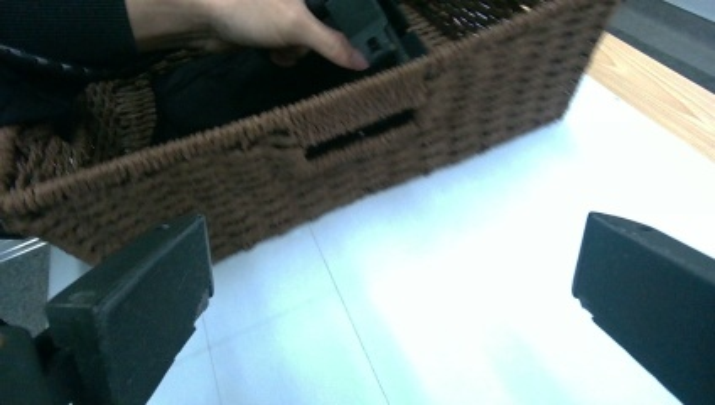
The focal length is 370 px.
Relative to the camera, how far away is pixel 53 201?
6.87 inches

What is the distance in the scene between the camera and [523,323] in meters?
0.229

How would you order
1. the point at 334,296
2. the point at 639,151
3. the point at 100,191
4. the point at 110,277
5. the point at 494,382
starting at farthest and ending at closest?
the point at 639,151
the point at 334,296
the point at 494,382
the point at 100,191
the point at 110,277

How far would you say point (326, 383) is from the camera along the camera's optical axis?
220 millimetres

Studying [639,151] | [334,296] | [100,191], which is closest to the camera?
[100,191]

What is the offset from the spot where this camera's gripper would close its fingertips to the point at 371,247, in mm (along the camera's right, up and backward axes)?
(2, -26, -156)

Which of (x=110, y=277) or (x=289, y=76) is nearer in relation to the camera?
(x=110, y=277)

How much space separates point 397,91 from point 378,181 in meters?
0.085

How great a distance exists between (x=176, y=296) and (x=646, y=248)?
94mm

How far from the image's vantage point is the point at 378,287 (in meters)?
0.251

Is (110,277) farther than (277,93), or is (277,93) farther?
(277,93)

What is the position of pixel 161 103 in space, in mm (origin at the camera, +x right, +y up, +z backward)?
(-197, 99, -367)

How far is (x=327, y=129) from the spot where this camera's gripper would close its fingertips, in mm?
113

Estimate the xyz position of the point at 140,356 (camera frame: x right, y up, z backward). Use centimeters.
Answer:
(-3.7, -2.7, -6.3)

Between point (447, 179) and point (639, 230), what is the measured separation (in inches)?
8.66

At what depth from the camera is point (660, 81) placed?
36.5cm

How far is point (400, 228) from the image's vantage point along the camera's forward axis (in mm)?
275

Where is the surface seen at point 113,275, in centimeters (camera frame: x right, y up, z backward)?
(-4.1, -1.2, -6.2)

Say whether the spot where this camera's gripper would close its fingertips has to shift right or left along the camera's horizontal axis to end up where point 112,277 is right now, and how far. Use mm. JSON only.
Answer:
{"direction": "left", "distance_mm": 50}

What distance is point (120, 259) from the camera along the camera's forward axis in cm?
6.8

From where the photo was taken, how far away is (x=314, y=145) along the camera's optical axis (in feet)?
0.794

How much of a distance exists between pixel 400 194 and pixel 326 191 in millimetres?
62

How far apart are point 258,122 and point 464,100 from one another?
139mm

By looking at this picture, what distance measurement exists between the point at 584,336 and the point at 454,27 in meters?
0.322

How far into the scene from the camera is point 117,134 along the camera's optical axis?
345 mm

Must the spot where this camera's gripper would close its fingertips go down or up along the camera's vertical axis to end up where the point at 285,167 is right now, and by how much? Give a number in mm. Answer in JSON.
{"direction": "up", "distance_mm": 28}

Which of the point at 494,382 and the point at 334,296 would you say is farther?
the point at 334,296
